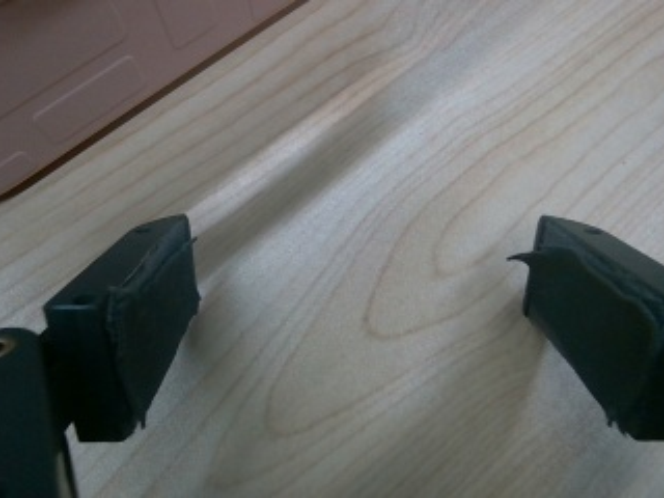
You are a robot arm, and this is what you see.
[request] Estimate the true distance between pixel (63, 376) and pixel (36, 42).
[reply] 69 mm.
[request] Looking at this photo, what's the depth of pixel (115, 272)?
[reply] 71 mm.
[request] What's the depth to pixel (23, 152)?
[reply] 108 mm.
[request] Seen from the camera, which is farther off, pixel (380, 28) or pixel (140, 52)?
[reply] Pixel (380, 28).
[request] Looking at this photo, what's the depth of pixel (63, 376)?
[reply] 65 mm.
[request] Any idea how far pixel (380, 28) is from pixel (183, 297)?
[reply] 99 mm.
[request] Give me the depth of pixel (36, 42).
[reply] 91 mm.
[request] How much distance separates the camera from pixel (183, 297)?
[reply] 88 mm.
